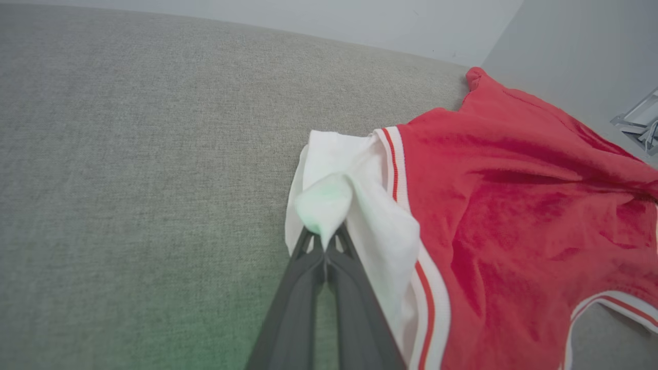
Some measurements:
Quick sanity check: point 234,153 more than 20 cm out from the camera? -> No.
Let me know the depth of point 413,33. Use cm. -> 57.2 cm.
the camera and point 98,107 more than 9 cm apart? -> Yes.
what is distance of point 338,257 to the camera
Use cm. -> 7.3 cm.
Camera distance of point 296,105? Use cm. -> 20.5 cm.
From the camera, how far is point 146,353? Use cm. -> 10.0 cm.
